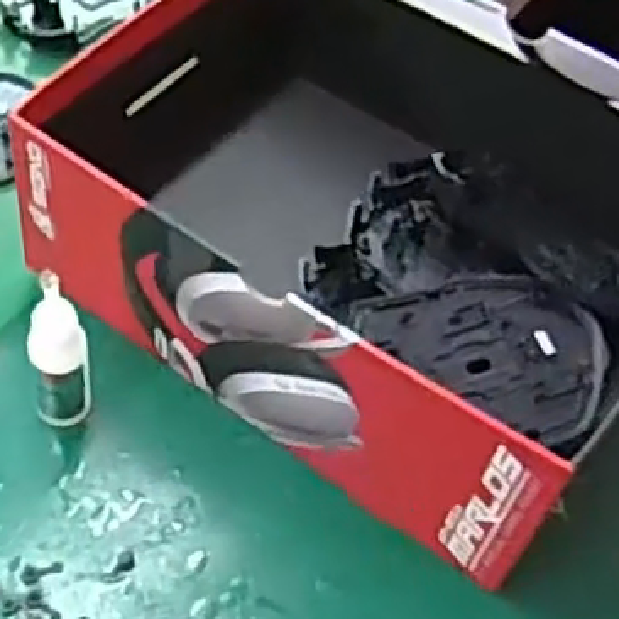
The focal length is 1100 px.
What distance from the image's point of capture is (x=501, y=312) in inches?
17.82

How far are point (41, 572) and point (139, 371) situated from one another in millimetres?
94

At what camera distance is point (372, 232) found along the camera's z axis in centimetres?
47.8

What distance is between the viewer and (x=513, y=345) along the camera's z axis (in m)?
0.445

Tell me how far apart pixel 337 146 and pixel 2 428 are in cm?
21.6

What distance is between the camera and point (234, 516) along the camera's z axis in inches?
16.26

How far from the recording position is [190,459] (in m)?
0.425

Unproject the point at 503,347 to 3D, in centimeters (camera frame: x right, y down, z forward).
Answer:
(7.5, 1.5, 44.3)

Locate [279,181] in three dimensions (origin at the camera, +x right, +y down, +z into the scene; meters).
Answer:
(-0.015, -0.060, 0.523)

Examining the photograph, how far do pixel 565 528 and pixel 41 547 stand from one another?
0.653 ft

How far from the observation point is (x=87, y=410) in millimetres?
425

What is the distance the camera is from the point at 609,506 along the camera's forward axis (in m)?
0.439

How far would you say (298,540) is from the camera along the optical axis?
40.9 centimetres

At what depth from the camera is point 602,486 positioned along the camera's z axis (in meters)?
0.444

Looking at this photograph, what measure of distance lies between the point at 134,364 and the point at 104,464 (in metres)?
0.046

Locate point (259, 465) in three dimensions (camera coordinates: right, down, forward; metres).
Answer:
(-0.020, 0.061, 0.426)
